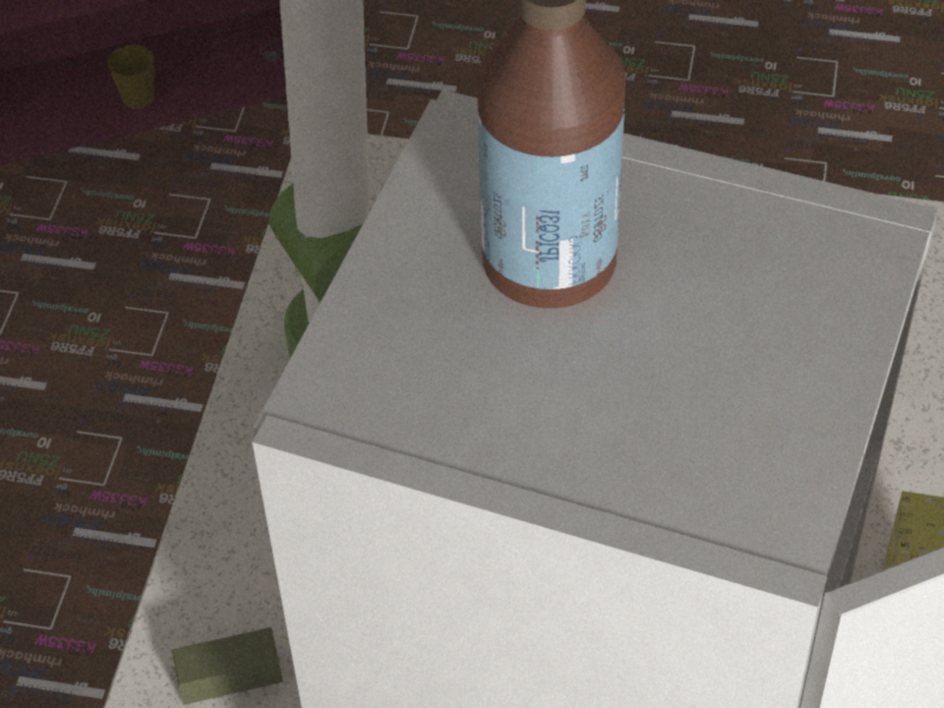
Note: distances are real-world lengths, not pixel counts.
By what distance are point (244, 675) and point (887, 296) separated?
2.201 feet

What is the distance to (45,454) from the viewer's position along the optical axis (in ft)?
9.233

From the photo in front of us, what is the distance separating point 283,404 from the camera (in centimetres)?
95.6

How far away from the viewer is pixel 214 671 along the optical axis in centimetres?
147.2

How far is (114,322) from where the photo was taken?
296.6 centimetres

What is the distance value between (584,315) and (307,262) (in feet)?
2.002

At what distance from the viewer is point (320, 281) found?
1564mm

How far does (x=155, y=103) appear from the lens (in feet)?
10.629

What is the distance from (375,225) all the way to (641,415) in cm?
18.2

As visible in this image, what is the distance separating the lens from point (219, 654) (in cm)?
148.1

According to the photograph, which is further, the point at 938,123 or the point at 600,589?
the point at 938,123

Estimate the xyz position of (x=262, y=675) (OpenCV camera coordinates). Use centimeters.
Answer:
(-15.7, 24.0, 148.2)

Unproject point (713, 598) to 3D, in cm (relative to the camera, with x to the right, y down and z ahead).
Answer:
(11.0, 11.1, 90.2)

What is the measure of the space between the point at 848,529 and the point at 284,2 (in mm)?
561

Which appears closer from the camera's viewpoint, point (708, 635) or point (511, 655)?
point (708, 635)

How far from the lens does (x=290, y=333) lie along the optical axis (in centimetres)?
166.9
